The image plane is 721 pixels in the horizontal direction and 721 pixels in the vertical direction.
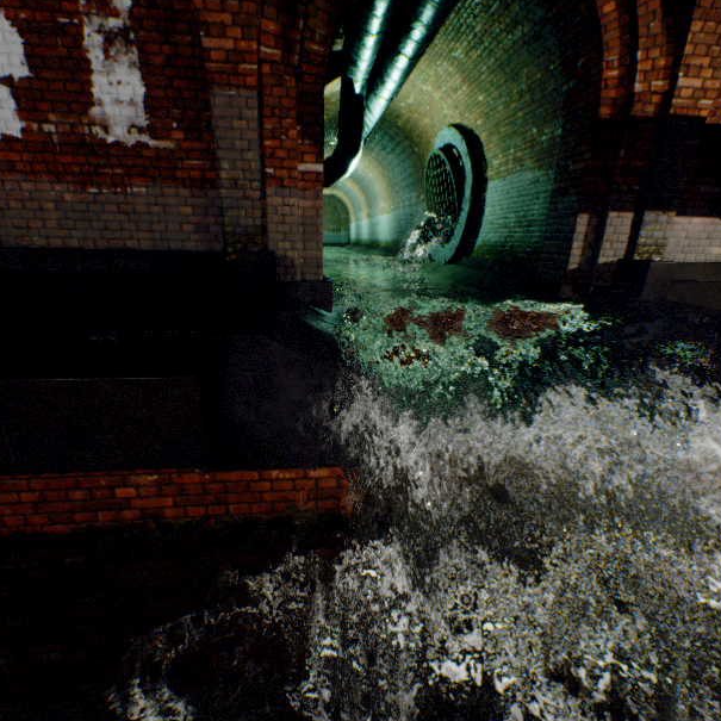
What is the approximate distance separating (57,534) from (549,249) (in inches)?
247

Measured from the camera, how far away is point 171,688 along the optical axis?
338 cm

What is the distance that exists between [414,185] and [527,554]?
44.6 ft

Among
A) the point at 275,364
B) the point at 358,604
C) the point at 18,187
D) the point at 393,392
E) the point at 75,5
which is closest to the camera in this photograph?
the point at 275,364

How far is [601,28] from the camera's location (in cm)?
429

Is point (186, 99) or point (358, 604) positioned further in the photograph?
point (186, 99)

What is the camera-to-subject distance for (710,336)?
3532 millimetres

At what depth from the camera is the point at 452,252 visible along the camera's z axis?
10.1m

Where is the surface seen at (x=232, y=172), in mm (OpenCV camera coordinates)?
(-1344, -1976, 4022)

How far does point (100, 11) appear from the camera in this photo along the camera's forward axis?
3.64 m

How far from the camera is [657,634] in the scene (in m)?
4.04

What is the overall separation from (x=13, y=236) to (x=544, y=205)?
7.53m

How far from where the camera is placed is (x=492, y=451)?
329 centimetres

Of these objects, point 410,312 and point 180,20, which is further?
point 410,312

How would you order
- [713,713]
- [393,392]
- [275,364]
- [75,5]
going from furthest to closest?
[713,713] > [75,5] > [393,392] > [275,364]

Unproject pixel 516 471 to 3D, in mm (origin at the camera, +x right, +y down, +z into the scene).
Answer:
(1378, 983, 3385)

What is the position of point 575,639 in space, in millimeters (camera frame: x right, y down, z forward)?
(2228, 2903, 3955)

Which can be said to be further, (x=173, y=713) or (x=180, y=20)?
(x=180, y=20)

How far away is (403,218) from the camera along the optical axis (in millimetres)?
16296

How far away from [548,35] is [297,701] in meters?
9.07

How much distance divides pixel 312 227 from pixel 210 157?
4.21ft

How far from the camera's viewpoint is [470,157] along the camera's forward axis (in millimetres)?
8928

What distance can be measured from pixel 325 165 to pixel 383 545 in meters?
8.92
